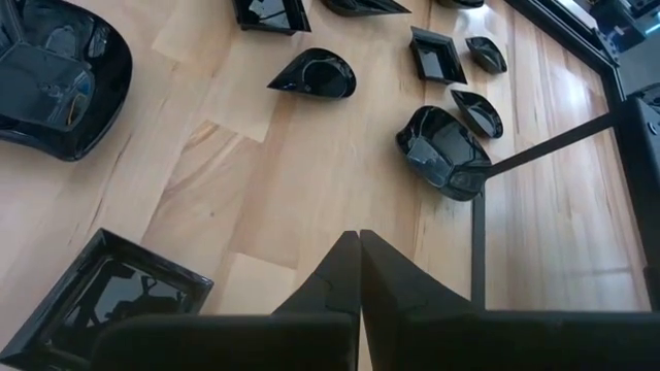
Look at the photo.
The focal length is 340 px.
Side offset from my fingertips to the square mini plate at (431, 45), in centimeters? 10.1 cm to the right
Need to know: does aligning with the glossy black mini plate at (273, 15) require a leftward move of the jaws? yes
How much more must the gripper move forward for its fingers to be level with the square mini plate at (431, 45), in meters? roughly 0.295 m
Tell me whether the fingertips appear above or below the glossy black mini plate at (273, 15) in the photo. below
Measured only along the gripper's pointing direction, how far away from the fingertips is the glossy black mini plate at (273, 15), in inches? roughly 8.3 in
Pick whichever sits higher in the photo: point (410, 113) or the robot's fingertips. point (410, 113)
